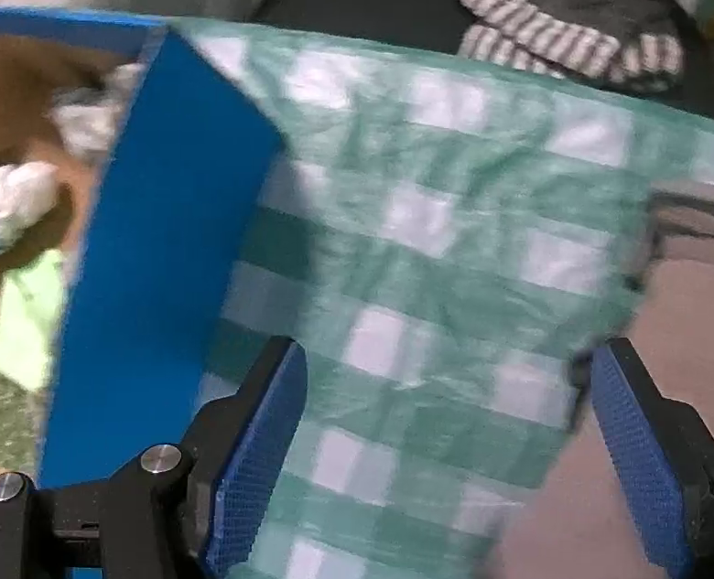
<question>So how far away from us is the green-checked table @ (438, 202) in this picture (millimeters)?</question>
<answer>Close to 255 mm.</answer>
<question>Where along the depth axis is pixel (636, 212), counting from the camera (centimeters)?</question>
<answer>The camera is 22.9 cm from pixel (636, 212).</answer>
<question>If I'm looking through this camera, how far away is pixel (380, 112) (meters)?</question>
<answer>Looks like 0.267 m.</answer>
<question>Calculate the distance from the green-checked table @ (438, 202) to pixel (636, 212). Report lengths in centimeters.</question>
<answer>Straight line: 9.2 cm.</answer>
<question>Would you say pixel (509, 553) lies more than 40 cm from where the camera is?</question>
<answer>Nope.</answer>
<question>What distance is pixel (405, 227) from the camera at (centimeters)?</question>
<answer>Depth: 25.8 cm.</answer>
